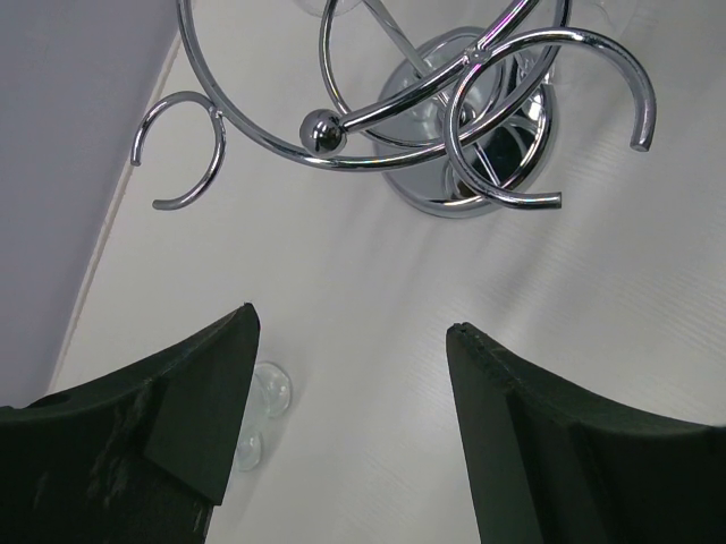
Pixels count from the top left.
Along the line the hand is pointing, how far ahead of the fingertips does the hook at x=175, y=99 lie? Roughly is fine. 9 centimeters
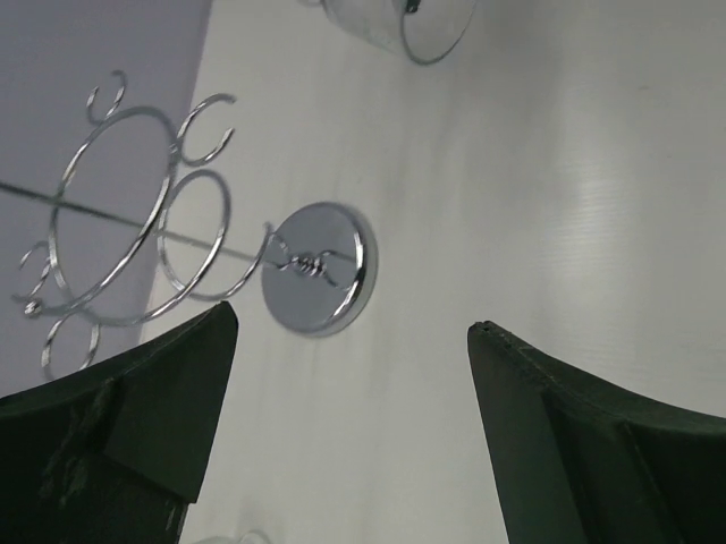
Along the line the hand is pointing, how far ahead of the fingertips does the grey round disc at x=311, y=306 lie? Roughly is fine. 19 centimeters
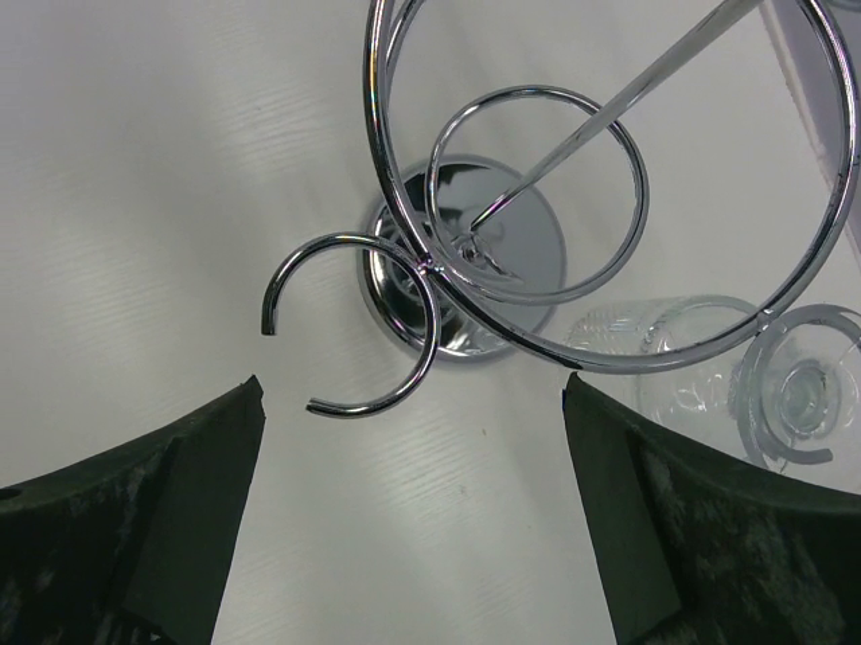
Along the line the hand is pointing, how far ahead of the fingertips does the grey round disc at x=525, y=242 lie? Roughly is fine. 20 centimeters
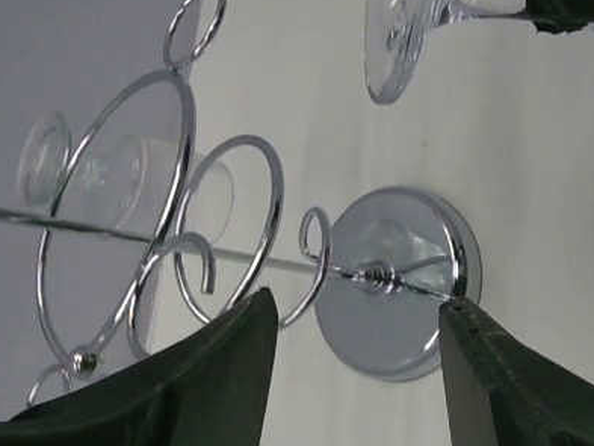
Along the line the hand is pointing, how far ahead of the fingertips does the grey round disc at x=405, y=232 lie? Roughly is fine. 20 centimeters
